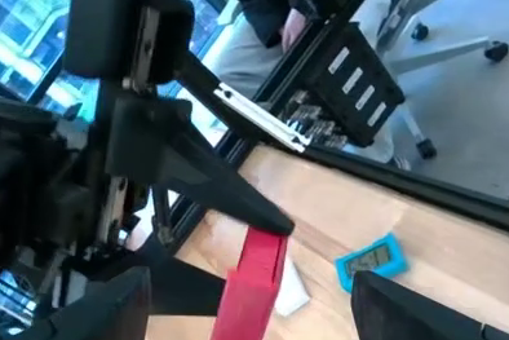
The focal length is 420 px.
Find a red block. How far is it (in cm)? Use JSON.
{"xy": [253, 281], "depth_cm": 13.6}
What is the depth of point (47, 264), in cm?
19.3
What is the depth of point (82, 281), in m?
0.186
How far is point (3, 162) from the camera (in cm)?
14.8
